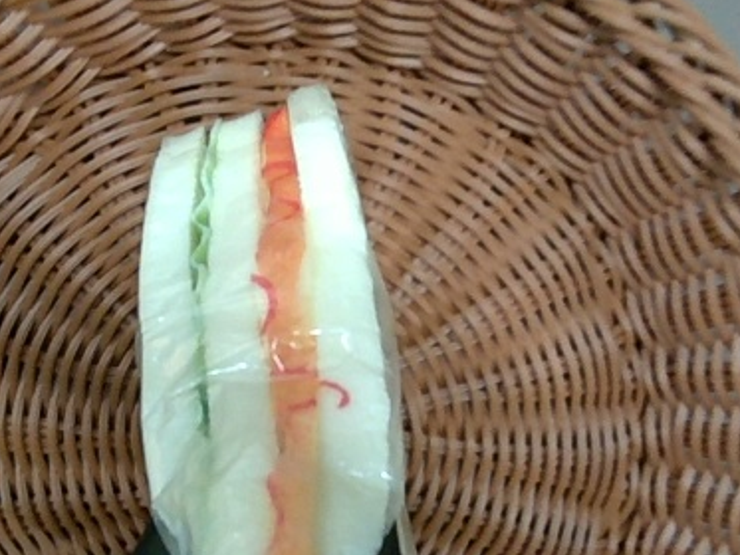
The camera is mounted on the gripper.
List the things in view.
A wrapped sandwich, a wicker basket, dark gripper tips

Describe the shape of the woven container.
Round and bowl-like

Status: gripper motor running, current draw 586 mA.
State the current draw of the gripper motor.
The gripper motor is drawing 586 mA.

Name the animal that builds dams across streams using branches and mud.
Beaver

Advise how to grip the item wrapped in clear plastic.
Gently, without squashing it

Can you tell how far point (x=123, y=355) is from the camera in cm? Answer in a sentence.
The distance from the camera to point (x=123, y=355) is 22.0 centimeters.

